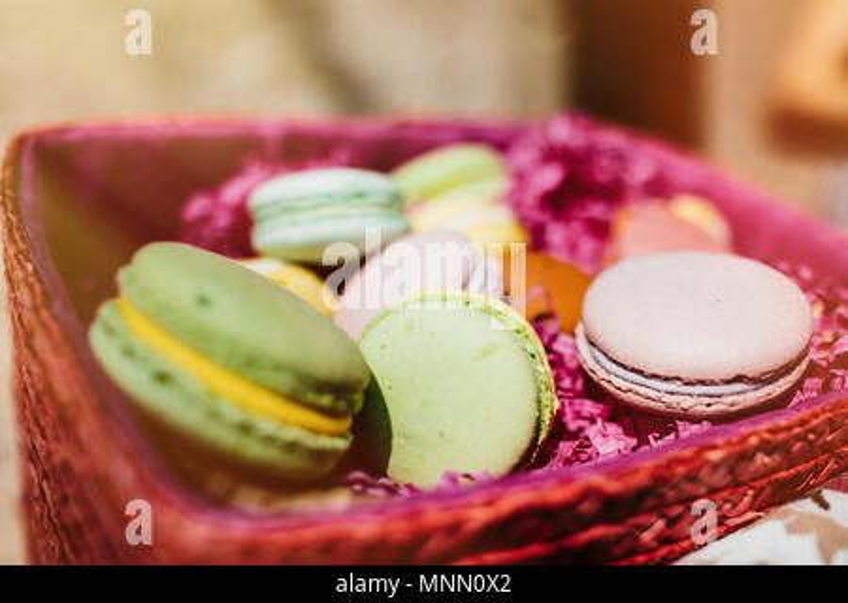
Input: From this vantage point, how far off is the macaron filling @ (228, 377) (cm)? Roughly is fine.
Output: 16 cm
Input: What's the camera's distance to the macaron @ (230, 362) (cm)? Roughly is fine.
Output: 16 cm
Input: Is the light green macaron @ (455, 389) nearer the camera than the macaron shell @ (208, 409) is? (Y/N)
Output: N
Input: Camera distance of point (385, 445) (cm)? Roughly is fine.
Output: 20 cm
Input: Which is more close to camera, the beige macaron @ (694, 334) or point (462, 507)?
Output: point (462, 507)
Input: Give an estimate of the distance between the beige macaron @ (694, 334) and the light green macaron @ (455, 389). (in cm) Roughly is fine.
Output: 5 cm
